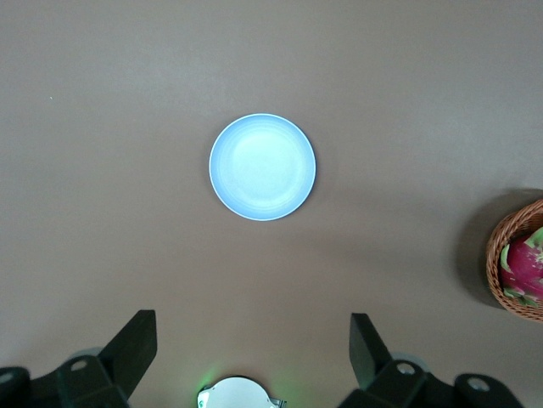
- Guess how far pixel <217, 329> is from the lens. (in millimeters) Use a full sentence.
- Seen from the camera, pixel <217, 329> lies at a depth of 720 millimeters.
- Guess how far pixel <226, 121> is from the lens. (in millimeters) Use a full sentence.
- Seen from the camera, pixel <226, 121> lies at a depth of 628 millimeters.
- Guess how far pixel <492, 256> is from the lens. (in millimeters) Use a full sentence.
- Seen from the camera, pixel <492, 256> lies at a depth of 602 millimeters.
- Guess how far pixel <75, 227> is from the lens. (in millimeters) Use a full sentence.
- Seen from the camera, pixel <75, 227> lies at a depth of 690 millimeters.
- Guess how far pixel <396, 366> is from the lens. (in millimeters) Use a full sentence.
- Seen from the camera, pixel <396, 366> lies at a depth of 106 millimeters.
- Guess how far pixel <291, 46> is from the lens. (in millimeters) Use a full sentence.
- Seen from the camera, pixel <291, 46> lies at a depth of 595 millimeters.
